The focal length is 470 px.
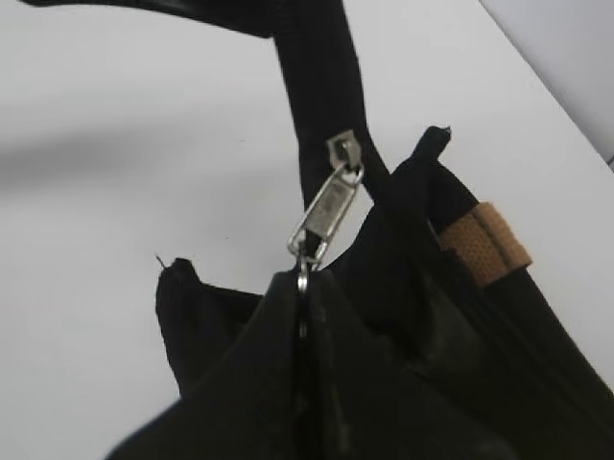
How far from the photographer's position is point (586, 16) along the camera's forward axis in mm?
450

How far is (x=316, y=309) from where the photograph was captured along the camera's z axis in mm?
97

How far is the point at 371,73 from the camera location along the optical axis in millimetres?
471

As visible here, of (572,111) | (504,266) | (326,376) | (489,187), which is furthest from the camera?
(572,111)

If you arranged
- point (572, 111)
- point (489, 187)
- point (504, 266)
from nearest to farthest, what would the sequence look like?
point (504, 266) → point (489, 187) → point (572, 111)

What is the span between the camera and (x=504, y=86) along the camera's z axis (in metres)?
0.461

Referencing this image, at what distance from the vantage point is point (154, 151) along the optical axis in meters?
0.418

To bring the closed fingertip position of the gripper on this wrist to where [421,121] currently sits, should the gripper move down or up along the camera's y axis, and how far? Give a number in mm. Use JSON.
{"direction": "up", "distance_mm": 110}

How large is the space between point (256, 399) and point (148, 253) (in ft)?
1.053

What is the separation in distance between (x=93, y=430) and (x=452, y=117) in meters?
0.380

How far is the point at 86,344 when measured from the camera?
0.330m

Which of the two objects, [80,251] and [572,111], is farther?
[572,111]

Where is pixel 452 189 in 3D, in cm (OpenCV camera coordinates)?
(5.7, -0.9, 18.7)

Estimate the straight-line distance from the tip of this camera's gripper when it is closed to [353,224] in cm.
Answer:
26.1

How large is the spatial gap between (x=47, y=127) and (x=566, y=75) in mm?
503

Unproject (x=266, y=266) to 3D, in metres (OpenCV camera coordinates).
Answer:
(-0.033, 0.042, 0.360)

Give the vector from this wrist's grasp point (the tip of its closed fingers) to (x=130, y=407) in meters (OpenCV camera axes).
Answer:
(-0.115, 0.101, 0.187)

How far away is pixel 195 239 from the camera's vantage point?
1.223 feet

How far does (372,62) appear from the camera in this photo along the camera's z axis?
478 mm

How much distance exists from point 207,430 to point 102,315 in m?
0.316

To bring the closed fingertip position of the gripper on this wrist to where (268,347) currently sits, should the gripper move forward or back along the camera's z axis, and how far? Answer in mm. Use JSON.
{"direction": "back", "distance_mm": 38}

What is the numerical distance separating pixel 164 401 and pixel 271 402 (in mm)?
277

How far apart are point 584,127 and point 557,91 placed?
56 millimetres

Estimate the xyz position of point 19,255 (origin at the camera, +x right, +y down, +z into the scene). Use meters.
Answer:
(-0.223, 0.033, 0.366)

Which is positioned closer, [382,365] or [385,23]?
[382,365]

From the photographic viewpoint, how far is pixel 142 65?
18.68 inches

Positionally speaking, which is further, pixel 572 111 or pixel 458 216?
pixel 572 111
